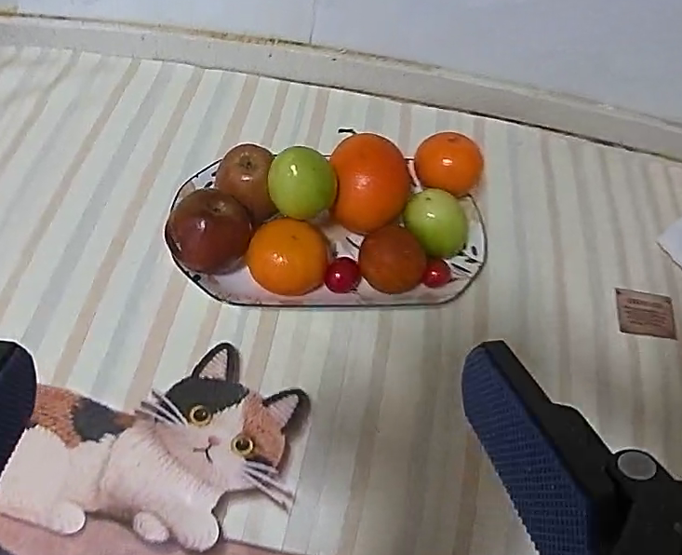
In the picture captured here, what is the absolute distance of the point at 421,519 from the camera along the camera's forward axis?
39.8 centimetres

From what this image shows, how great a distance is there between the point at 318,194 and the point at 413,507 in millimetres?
250

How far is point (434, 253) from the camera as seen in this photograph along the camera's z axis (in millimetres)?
483

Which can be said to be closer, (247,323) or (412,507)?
(412,507)

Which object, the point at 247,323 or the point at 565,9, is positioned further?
the point at 565,9

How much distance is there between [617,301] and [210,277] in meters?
0.387

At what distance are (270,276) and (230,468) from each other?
150mm

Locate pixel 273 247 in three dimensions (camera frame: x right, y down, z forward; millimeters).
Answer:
(-52, -23, 436)

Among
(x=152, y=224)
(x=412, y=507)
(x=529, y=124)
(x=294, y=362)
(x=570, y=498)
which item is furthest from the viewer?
(x=529, y=124)

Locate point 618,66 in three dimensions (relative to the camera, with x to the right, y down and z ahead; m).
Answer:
(0.324, -0.220, 0.562)

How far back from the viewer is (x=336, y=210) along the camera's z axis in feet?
1.557

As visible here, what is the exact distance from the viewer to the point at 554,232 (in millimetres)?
556

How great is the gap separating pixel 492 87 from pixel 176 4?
1.203 ft

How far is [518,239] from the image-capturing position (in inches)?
21.44

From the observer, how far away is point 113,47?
59.9 centimetres

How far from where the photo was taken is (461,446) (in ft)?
1.417

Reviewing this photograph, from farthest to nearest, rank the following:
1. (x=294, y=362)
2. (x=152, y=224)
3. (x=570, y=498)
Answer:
(x=152, y=224) → (x=294, y=362) → (x=570, y=498)

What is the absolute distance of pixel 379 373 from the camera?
1.496 ft

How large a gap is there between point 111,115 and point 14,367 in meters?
0.532

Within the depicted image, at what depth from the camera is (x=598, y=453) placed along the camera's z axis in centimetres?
8.5

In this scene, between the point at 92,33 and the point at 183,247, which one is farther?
the point at 92,33

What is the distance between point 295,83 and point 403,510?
46.1 centimetres

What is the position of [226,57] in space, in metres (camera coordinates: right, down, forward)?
(-0.126, -0.248, 0.601)
